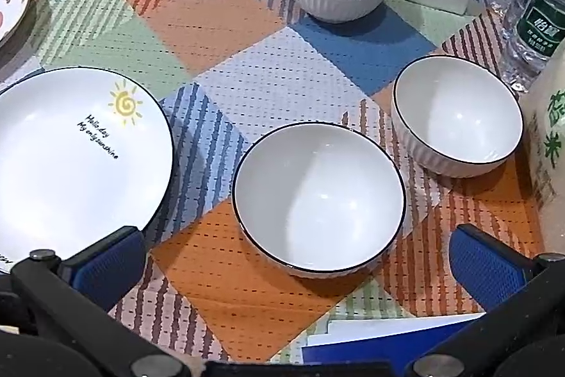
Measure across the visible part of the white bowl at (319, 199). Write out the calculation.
Real size ≈ 11.9 cm
Opposite edges: (232, 200), (404, 200)
Size in the image = 404 - 232 = 172 px
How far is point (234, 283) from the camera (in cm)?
33.2
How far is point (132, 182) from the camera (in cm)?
36.3
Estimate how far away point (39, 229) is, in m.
0.330
